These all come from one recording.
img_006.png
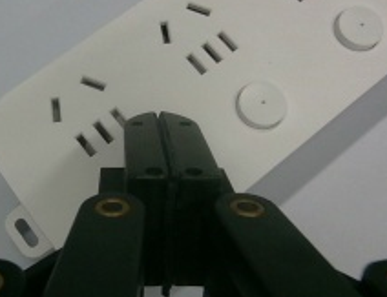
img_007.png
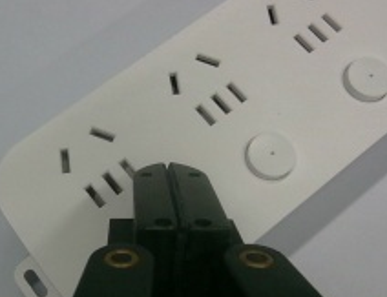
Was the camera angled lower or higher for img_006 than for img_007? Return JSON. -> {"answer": "lower"}
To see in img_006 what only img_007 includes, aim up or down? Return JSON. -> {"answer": "up"}
